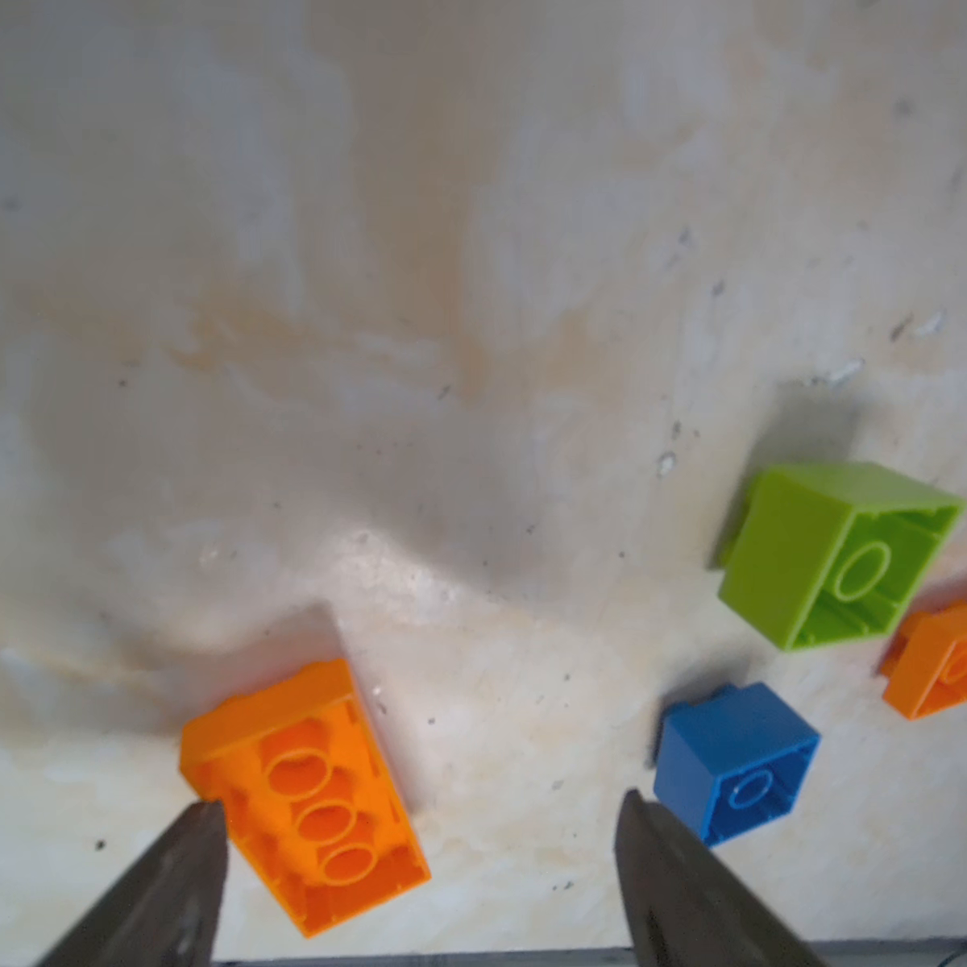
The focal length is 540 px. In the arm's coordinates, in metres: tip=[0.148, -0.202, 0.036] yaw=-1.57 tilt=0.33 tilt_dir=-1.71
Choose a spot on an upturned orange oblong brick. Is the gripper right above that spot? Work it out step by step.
Upturned orange oblong brick: at (304, 796)
Spot straight below the gripper: (385, 746)
Offset right in the picture ~ -0.017 m
Offset up in the picture ~ -0.002 m
Picture right, in the arm's axes = (cos(yaw), sin(yaw)) = (cos(-1.57), sin(-1.57)) = (0.001, -1.000)
Picture up, in the arm's axes = (-sin(yaw), cos(yaw)) = (1.000, 0.001)
Move = offset right * picture right + offset up * picture up = -0.017 * (0.001, -1.000) + (-0.002) * (1.000, 0.001) = (-0.002, 0.017) m
Goal = tip + move = (0.148, -0.202) + (-0.002, 0.017) = (0.146, -0.185) m
Length of the move = sqrt((-0.002)**2 + 0.017**2) = 0.017 m
Lined up (within 0.02 m)? 0.017 < 0.02, so yes
